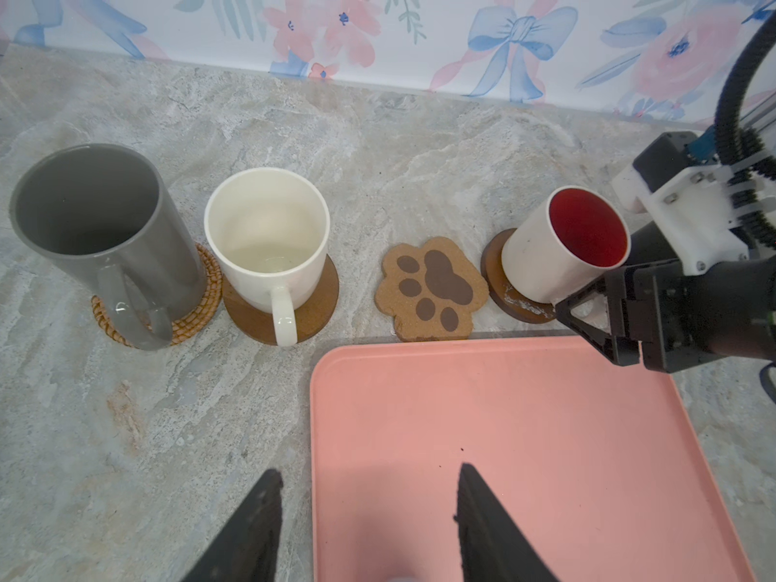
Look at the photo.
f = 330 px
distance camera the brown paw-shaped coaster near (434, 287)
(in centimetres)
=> Looks like 33.8 centimetres.
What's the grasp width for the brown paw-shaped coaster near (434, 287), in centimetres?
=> Approximately 11.9 centimetres.
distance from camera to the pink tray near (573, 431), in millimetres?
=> Estimated at 308 millimetres.
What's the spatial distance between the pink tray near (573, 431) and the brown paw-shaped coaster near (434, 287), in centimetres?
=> Roughly 18.1 centimetres.
